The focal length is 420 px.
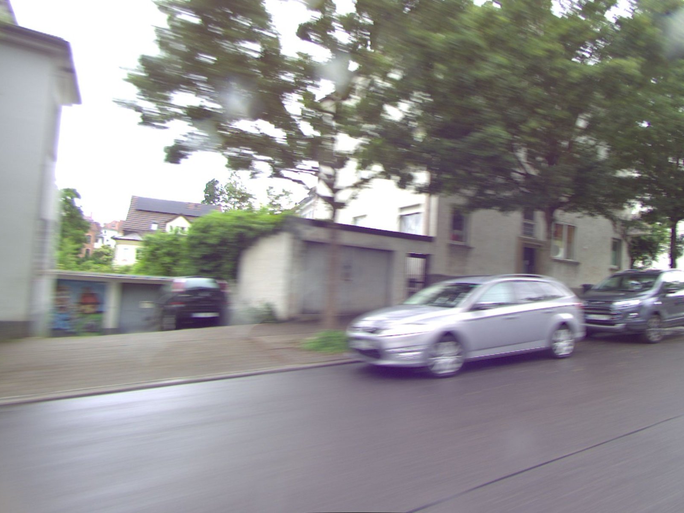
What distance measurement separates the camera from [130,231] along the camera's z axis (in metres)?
48.2

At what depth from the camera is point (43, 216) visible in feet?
30.9

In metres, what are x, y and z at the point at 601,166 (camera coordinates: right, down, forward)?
(7.91, -2.62, 12.48)

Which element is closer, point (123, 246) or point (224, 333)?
point (224, 333)

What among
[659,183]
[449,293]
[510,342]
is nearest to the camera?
[510,342]

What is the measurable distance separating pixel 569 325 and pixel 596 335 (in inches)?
105

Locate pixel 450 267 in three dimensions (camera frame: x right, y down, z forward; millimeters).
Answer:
(3848, 384, 14689)

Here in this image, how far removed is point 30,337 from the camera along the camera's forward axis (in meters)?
8.75

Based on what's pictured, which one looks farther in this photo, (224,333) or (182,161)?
(224,333)

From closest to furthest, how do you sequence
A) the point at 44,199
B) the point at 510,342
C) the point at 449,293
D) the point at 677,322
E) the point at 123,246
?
1. the point at 510,342
2. the point at 449,293
3. the point at 44,199
4. the point at 677,322
5. the point at 123,246

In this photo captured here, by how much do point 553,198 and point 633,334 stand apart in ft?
13.4

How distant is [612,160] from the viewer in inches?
475

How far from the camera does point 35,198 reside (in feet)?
29.9

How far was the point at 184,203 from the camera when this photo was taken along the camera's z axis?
53345 millimetres

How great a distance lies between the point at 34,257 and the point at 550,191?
12821mm

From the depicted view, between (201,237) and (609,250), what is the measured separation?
18812mm

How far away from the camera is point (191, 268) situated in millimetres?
14997

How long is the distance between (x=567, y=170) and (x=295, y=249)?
25.3ft

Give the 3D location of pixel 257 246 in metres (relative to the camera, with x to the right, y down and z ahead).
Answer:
(-2.61, -0.31, 13.28)

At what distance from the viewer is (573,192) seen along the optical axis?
11697 mm

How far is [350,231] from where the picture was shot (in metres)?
12.8

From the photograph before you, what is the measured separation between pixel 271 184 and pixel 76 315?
51.0 ft

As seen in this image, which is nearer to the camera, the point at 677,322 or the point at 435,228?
the point at 677,322
